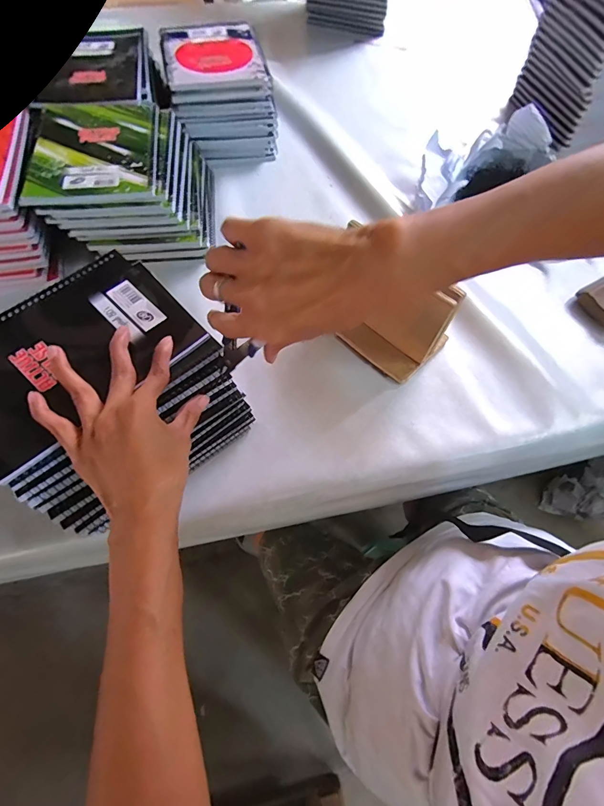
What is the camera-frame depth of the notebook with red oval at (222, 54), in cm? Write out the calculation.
Edge pixels: (162, 59), (263, 55)
Real size across the line of sight ≈ 16.4 cm
Apparent size = √((263 - 162)² + (59 - 55)²) = 101 px
Focal length ≈ 360 px
Distance from the camera = focal length · real size / apparent size = 360 · 16.4 / 101 = 58.5 cm
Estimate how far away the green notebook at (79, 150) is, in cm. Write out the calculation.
Edge pixels: (29, 158), (155, 158)
Real size across the line of sight ≈ 16.2 cm
Apparent size = 155 - 29 = 126 px
Distance from the camera = focal length · real size / apparent size = 360 · 16.2 / 126 = 46.3 cm
